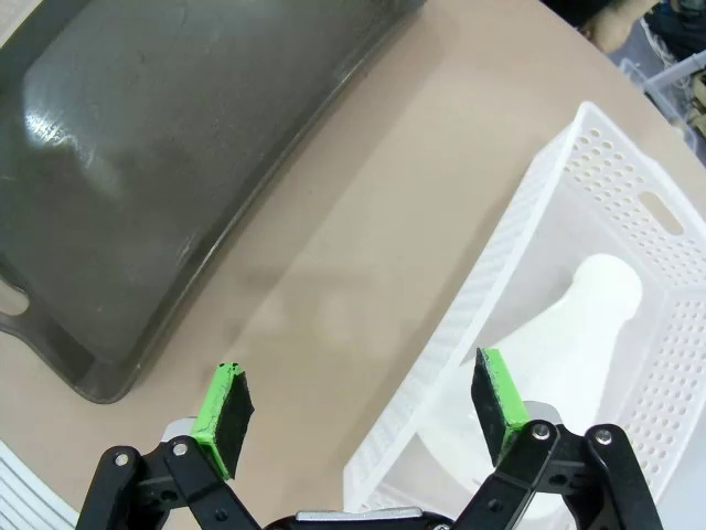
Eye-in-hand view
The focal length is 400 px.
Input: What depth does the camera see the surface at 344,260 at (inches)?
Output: It's roughly 10.0 in from the lens.
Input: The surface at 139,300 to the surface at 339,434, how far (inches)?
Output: Approximately 6.2 in.
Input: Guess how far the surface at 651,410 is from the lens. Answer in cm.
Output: It's roughly 24.7 cm from the lens.
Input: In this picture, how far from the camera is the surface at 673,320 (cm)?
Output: 27.3 cm, roughly.
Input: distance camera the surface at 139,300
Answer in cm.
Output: 23.2 cm, roughly.
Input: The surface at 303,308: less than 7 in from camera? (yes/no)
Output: No.
